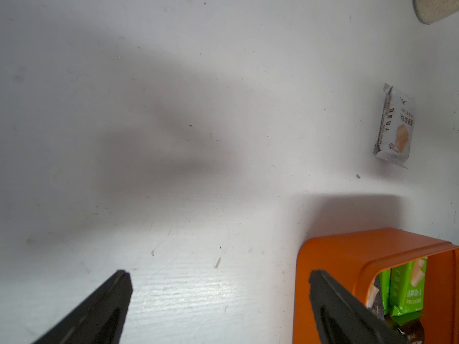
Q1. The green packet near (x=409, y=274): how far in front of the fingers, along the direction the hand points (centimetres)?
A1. Approx. 7.6 centimetres.

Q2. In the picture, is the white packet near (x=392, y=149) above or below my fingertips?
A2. The white packet near (x=392, y=149) appears above the fingertips in the picture.

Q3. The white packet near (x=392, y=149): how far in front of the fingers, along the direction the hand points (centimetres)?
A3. Approx. 14.9 centimetres.

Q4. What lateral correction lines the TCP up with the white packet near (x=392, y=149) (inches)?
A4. Probably 7.9 inches right.

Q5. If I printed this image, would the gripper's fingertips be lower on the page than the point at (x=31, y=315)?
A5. Nope.

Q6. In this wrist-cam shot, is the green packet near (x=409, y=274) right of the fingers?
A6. Yep.

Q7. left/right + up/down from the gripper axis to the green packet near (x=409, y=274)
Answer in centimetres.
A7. Move the gripper 20.4 centimetres right and 10.3 centimetres down.

